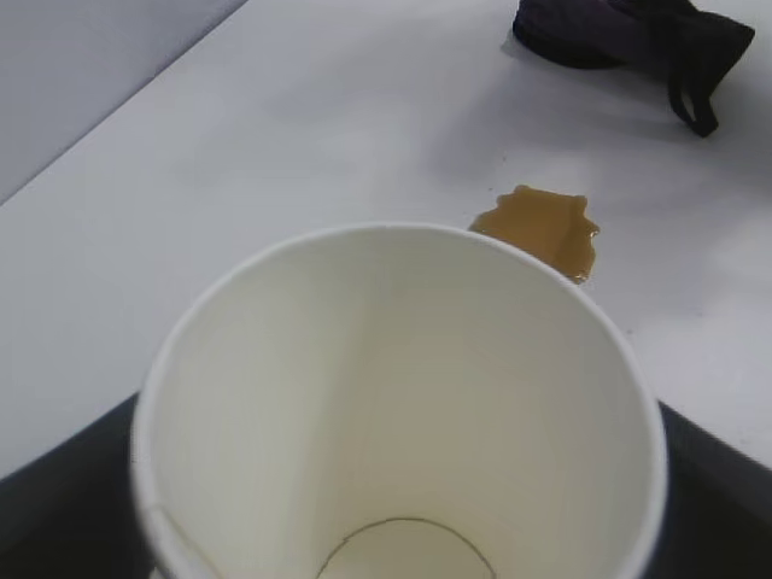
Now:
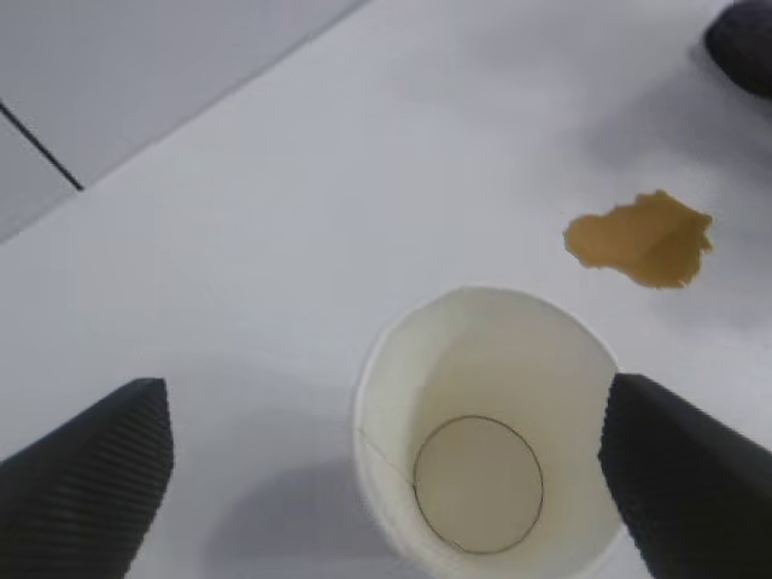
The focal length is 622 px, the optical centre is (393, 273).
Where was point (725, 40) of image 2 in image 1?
[534, 26]
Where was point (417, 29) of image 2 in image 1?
[208, 93]
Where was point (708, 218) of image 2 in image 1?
[584, 199]
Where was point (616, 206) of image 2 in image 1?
[480, 216]
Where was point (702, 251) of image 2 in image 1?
[591, 235]
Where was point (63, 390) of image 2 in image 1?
out of view
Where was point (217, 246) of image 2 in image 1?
out of view
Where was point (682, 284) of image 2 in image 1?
[582, 278]
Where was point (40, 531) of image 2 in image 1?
on the gripper
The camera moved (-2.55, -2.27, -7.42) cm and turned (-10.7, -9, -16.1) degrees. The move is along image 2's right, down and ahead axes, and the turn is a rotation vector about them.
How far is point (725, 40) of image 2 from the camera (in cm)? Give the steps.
Same point in image 1: (534, 26)
Lens distortion: small
Corrected for the turn = (534, 26) rotated by (10.7, 9, 16.1) degrees = (753, -67)
Shift in y = -67 - 40 = -107 px
Pixels from centre = -67 - 273 = -340 px
Depth = (focal length * move down - pixels from centre * move ahead) / shift = (622 * (-2.27) - (-340) * (-7.42)) / (-107) = (-1411.94 - 2522.8) / (-107) = -3934.74 / (-107) = 36.8 cm
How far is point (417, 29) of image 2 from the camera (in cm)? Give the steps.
Same point in image 1: (208, 93)
Lens distortion: small
Corrected for the turn = (208, 93) rotated by (10.7, 9, 16.1) degrees = (375, -68)
Shift in y = -68 - 29 = -97 px
Pixels from centre = -68 - 273 = -341 px
Depth = (focal length * move down - pixels from centre * move ahead) / shift = (622 * (-2.27) - (-341) * (-7.42)) / (-97) = (-1411.94 - 2530.22) / (-97) = -3942.16 / (-97) = 40.6 cm
